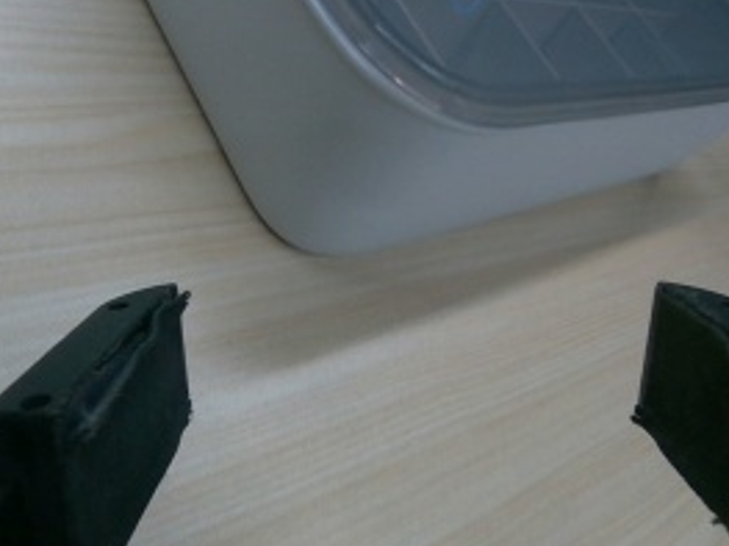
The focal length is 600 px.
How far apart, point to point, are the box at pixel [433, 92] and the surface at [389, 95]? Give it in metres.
0.011 metres.
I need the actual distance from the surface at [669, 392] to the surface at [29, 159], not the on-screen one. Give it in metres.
0.174 metres.
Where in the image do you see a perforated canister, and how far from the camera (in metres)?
This image doesn't seem to have a perforated canister in it.
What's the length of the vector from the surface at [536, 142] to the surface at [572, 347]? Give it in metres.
0.100 metres.
